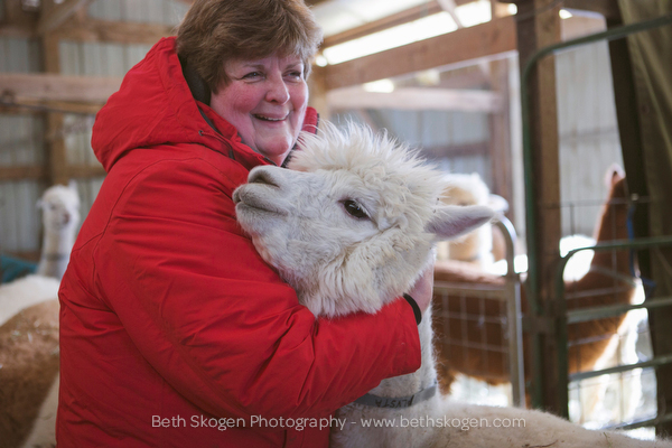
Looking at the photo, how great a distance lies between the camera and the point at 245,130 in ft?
4.88

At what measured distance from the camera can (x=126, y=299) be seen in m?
1.08

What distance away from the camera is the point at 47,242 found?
5082 mm

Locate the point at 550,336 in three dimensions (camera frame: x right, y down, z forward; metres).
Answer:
(0.99, 0.52, 2.33)

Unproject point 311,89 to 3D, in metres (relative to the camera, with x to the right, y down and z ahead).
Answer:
(-0.23, -1.29, 4.81)

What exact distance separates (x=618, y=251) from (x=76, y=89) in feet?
18.0

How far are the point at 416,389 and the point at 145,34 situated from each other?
10.7 meters

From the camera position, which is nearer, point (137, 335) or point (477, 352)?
point (137, 335)

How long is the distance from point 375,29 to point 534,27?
9.84 ft

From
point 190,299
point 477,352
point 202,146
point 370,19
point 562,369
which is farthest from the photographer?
point 370,19

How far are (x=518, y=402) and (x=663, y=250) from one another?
1078mm

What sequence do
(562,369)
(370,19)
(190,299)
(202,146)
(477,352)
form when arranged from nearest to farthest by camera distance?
(190,299) < (202,146) < (562,369) < (477,352) < (370,19)

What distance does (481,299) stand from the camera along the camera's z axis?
3.55 m

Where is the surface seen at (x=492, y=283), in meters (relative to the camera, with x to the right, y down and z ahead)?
(1.09, 0.42, 3.53)

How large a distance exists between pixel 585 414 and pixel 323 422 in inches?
107

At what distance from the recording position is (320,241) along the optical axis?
126cm

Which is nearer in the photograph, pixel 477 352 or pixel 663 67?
pixel 663 67

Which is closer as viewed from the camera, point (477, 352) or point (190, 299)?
point (190, 299)

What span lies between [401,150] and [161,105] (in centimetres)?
69

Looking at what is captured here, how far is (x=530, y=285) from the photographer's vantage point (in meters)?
2.46

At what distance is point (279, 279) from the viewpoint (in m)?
1.21

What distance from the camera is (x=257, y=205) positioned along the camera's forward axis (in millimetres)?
1172

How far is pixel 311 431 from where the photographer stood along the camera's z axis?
1.31m
